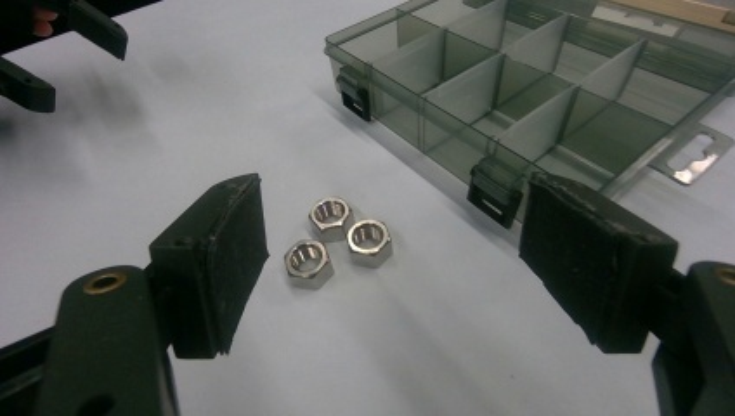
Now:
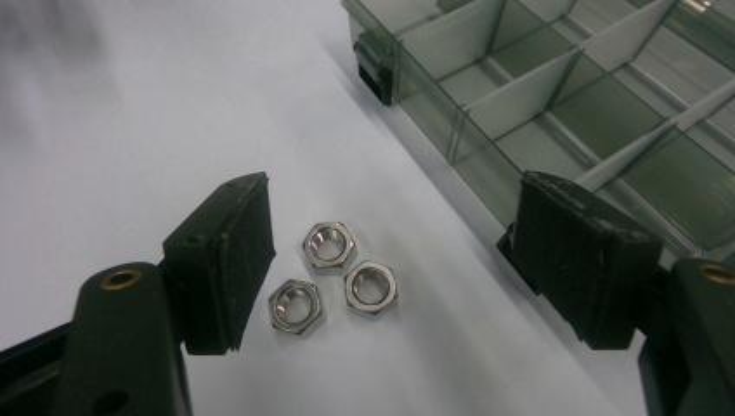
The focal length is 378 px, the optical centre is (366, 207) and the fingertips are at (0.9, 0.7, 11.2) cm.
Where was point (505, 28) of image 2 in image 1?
[450, 59]
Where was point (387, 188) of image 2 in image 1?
[373, 175]
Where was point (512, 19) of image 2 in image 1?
[456, 51]
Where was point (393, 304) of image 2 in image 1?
[389, 249]
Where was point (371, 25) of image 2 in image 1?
[349, 60]
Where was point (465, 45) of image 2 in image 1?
[422, 73]
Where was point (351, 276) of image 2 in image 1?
[351, 230]
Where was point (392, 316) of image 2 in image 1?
[389, 263]
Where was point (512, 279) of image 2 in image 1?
[484, 223]
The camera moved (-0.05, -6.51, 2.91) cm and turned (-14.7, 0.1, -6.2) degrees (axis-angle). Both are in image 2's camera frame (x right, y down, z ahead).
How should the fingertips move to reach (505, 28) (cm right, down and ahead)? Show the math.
Match in image 1: (450, 59)
Lens distortion: small
With the camera's turn undone = (450, 59) rotated by (14.7, -0.1, 6.2) degrees = (485, -56)
Disparity in y = -56 - 28 = -84 px
Pixels from centre = -56 - 207 = -263 px
Depth = (focal length * move down - pixels from centre * move ahead) / disparity = (378 * (-6.51) - (-263) * 2.91) / (-84) = (-2460.78 - (-765.33)) / (-84) = -1695.45 / (-84) = 20.2 cm
Right of the camera ~ 7.5 cm
Down from the camera ~ -9.7 cm
Offset = (right, down, depth) - fingertips = (7.5, -9.7, 20.2) - (0.9, 0.7, 11.2) = (6.6, -10.4, 9.0) cm
Between the fingers? no
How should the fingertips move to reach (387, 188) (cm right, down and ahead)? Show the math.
Match in image 1: (373, 175)
Lens distortion: small
With the camera's turn undone = (373, 175) rotated by (14.7, -0.1, 6.2) degrees = (382, 74)
Disparity in y = 74 - 188 = -114 px
Pixels from centre = 74 - 207 = -133 px
Depth = (focal length * move down - pixels from centre * move ahead) / disparity = (378 * (-6.51) - (-133) * 2.91) / (-114) = (-2460.78 - (-387.03)) / (-114) = -2073.75 / (-114) = 18.2 cm
Right of the camera = (x - centre x) * depth / focal length = (387 - 366) * 18.2 / 378 = 1.0 cm
Down from the camera = (y - centre y) * depth / focal length = (188 - 207) * 18.2 / 378 = -0.9 cm
Offset = (right, down, depth) - fingertips = (1.0, -0.9, 18.2) - (0.9, 0.7, 11.2) = (0.1, -1.6, 7.0) cm
Between the fingers? no
